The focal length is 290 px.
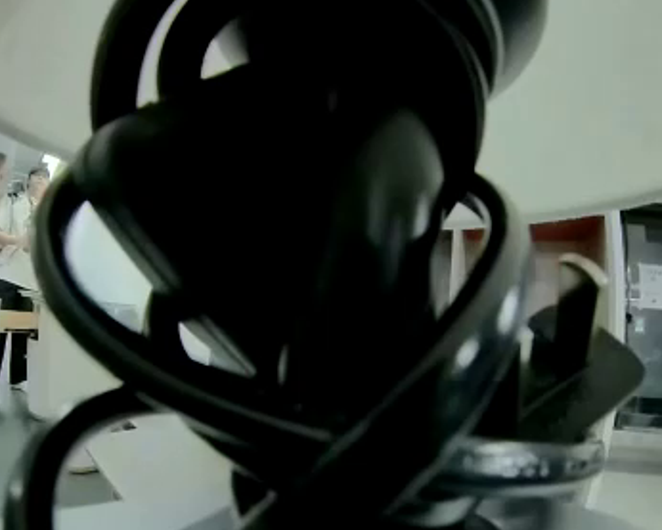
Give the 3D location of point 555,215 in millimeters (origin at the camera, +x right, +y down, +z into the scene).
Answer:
(354, -92, 394)

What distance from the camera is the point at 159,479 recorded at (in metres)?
0.40

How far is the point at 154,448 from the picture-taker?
0.52 metres

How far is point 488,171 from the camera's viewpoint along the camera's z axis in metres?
0.60

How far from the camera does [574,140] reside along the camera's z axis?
0.52 metres

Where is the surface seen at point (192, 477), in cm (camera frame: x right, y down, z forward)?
(-27.6, 39.8, 43.3)

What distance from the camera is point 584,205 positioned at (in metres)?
0.48

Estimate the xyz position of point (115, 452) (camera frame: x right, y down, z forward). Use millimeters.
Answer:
(-470, 378, 452)

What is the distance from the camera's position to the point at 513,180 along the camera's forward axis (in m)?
0.57

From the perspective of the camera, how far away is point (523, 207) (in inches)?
21.45

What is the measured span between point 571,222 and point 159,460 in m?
0.90

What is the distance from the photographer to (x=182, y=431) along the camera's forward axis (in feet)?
2.14

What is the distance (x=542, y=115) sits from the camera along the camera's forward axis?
0.57 m

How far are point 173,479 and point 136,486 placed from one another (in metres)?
0.07

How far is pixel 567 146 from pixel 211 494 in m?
1.00

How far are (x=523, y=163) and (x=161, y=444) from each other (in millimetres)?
1055

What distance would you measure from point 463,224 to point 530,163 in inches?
10.90
